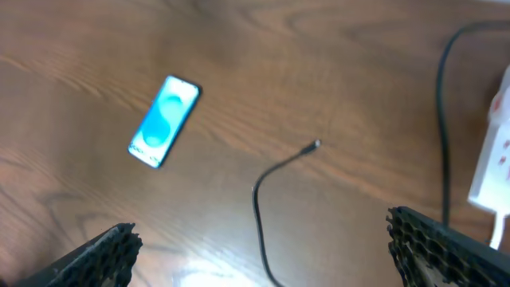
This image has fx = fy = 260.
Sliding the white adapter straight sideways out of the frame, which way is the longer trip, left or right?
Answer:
left
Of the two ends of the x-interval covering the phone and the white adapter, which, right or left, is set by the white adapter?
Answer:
right
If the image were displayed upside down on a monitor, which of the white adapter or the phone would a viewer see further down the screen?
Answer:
the phone
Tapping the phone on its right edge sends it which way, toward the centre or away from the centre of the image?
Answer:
away from the centre
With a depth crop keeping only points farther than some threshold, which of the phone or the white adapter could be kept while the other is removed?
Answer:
the phone
